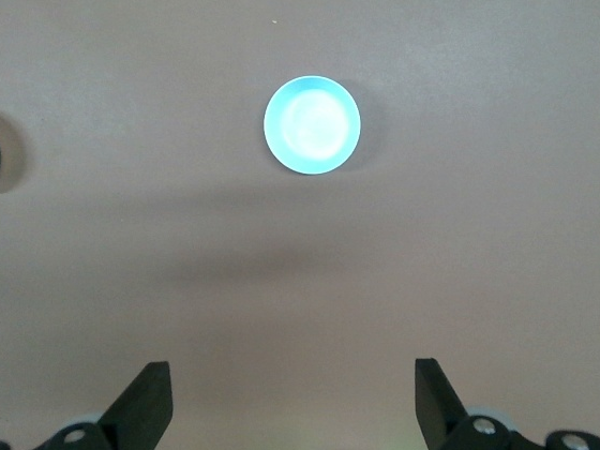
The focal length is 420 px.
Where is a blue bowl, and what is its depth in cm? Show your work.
Location: (312, 125)
Edges: (312, 76), (312, 175)
Apparent size = 175 - 76 = 99 px
Physical size ≈ 12.3 cm
Depth = focal length · physical size / apparent size = 420 · 12.3 / 99 = 52.2 cm
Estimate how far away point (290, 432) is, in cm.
65.7
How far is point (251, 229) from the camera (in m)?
0.591
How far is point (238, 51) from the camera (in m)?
0.541
